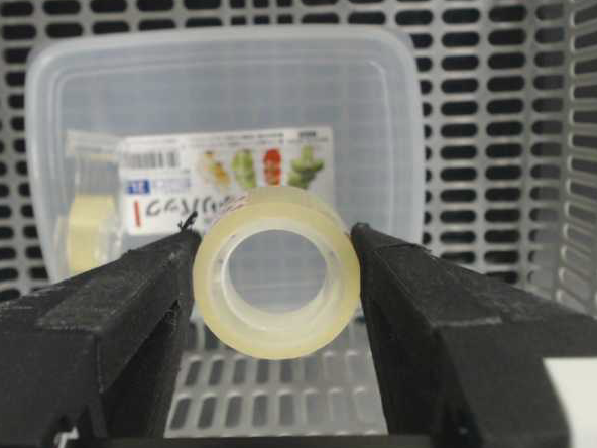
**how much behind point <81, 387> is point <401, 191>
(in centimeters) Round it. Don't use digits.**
twenty-five centimetres

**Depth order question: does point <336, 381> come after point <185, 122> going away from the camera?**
yes

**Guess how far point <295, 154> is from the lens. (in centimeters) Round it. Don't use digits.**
thirty-four centimetres

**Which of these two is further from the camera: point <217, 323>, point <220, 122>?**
point <220, 122>

